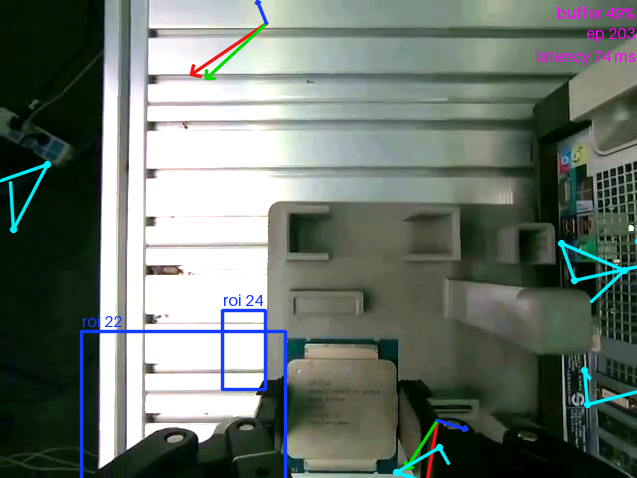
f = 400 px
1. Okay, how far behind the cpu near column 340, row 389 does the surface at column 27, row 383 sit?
969 millimeters
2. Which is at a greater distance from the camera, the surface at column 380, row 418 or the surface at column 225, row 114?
The surface at column 225, row 114
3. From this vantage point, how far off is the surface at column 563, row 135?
296 millimeters
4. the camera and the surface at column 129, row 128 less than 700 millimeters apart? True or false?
True
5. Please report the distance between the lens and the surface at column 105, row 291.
316 millimeters
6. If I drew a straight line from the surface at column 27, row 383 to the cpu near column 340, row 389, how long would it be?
1330 millimeters
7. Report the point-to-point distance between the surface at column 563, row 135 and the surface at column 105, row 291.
379 millimeters
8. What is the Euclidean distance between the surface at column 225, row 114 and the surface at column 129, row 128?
81 millimeters
